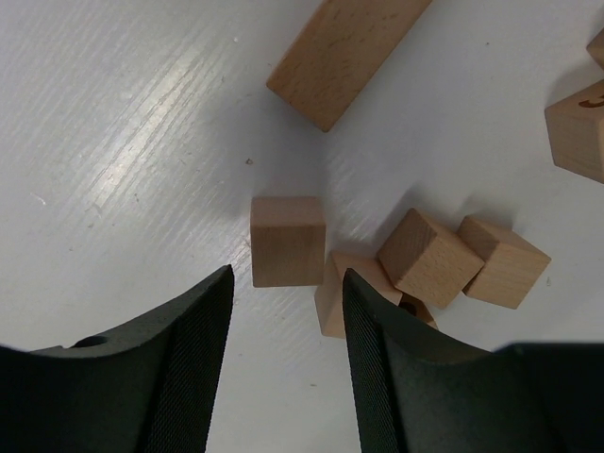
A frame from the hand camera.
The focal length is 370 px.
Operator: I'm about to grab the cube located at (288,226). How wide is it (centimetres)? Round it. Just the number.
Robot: 3
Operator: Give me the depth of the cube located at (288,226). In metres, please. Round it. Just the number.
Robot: 0.14
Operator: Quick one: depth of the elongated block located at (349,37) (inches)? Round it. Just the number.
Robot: 5
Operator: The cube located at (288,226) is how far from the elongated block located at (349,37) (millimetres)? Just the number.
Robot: 71
